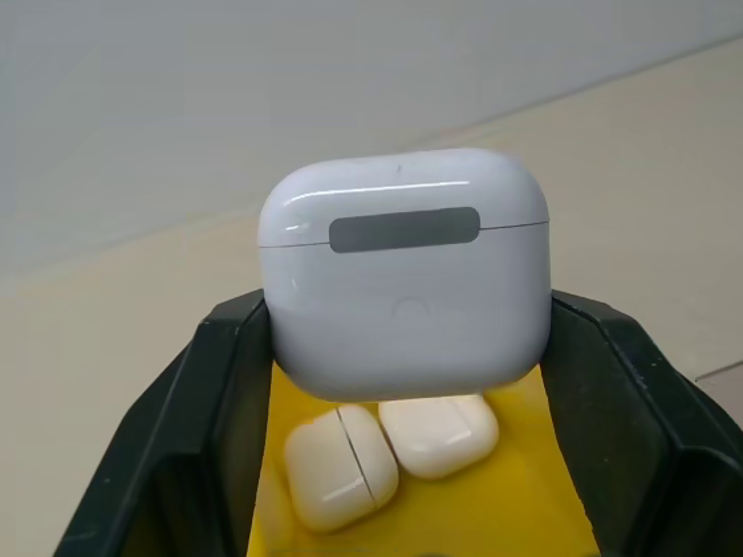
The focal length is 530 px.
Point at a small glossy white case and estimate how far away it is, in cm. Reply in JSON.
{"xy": [406, 261], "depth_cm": 8.5}
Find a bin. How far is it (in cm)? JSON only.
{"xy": [672, 491], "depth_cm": 6.2}
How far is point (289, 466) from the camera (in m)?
0.218
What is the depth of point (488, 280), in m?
0.085
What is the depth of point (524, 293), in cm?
8.5
